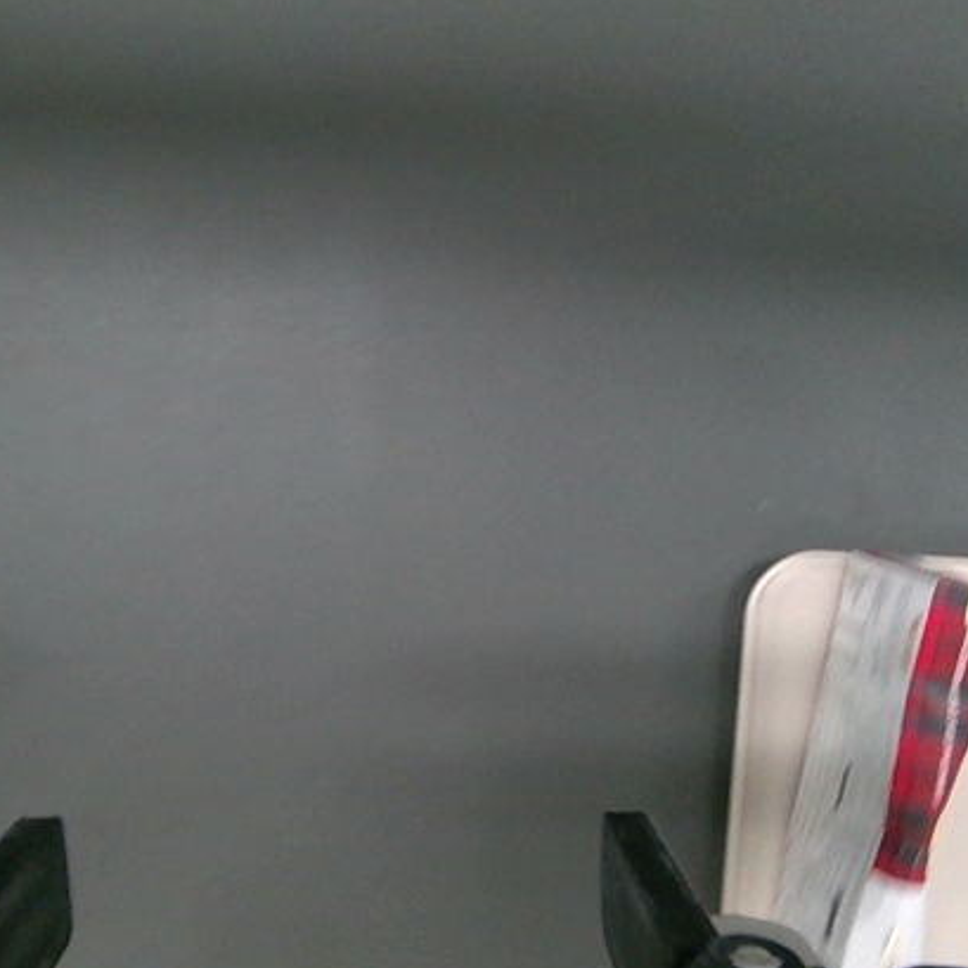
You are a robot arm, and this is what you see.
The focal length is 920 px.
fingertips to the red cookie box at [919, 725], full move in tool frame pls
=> The gripper should go 10.2 inches to the right, 3.3 inches down and 9.9 inches forward.
